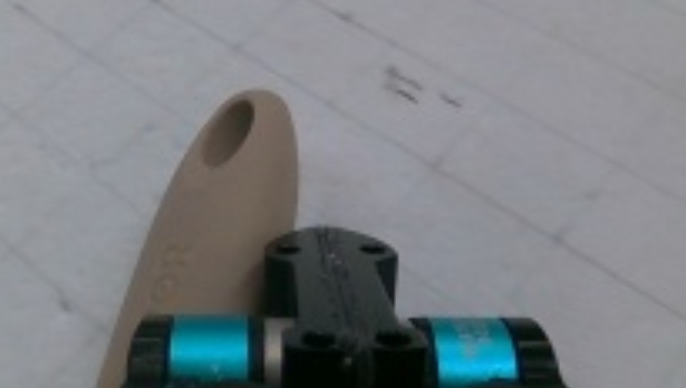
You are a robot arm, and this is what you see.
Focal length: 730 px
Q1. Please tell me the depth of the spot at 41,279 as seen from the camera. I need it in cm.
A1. 12 centimeters

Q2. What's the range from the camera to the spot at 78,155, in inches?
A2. 5 inches

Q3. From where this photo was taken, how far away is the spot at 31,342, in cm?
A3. 11 centimeters

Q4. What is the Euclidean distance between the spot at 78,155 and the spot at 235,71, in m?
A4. 0.03 meters

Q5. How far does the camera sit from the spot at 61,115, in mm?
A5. 138 millimeters

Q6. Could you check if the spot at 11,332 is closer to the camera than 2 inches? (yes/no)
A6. no

